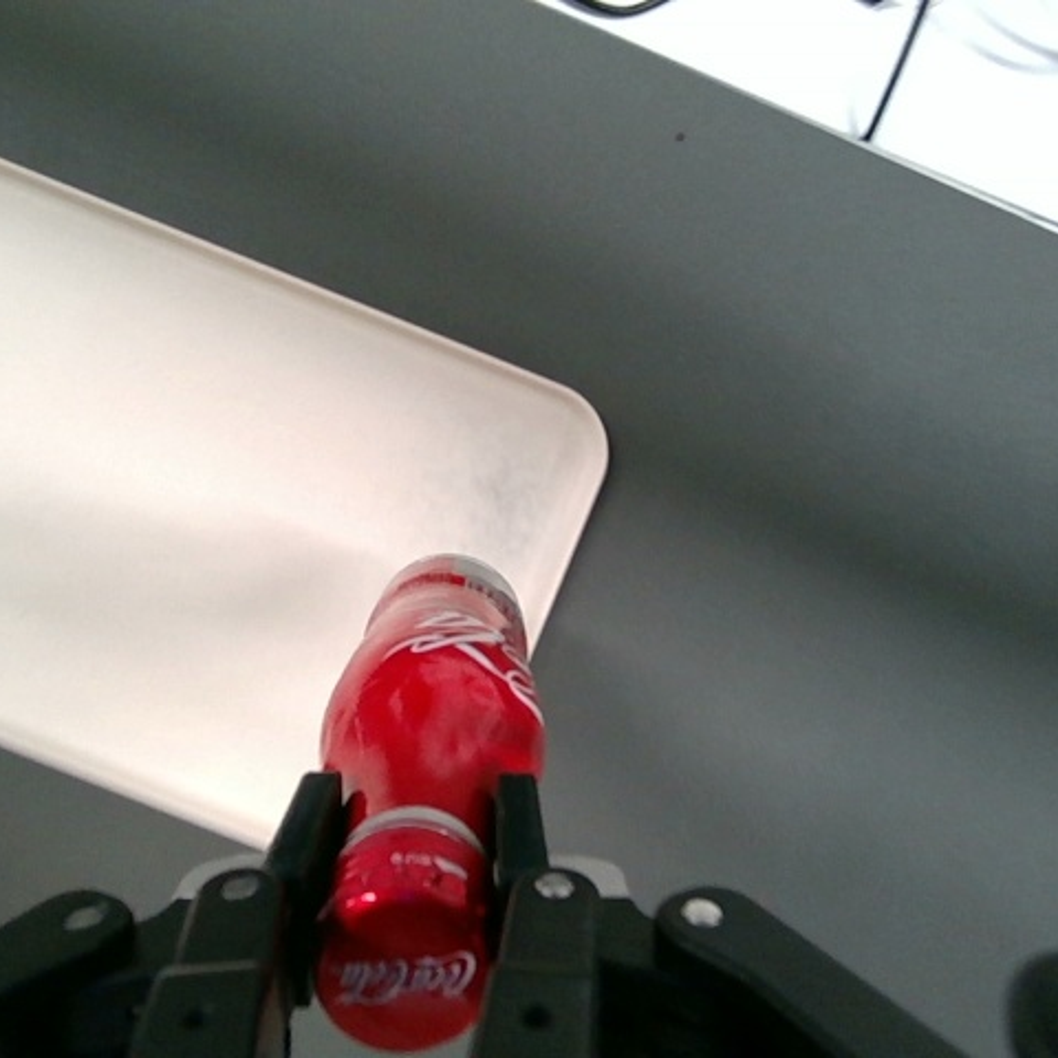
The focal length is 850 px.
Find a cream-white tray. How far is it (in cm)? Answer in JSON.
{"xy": [104, 483], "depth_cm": 42.5}
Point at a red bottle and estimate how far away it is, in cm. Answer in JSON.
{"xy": [433, 715], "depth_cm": 16.1}
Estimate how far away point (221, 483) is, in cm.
42.6
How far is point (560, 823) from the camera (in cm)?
43.4
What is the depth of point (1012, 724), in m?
0.44
